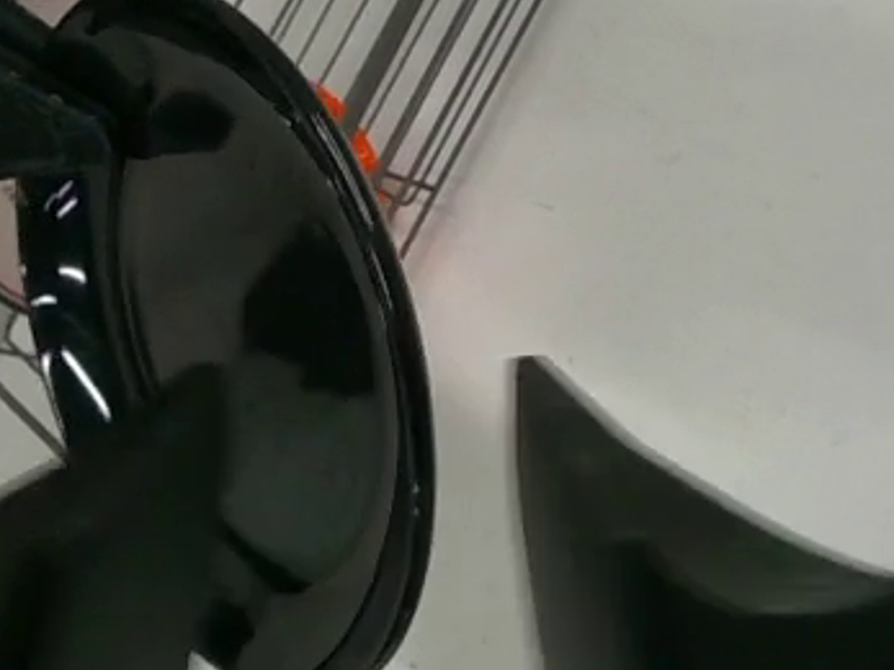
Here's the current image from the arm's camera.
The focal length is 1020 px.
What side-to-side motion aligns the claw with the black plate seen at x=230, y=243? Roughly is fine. 3 centimeters to the left
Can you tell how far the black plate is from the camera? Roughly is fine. 20 centimeters
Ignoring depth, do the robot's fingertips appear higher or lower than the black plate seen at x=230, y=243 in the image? lower
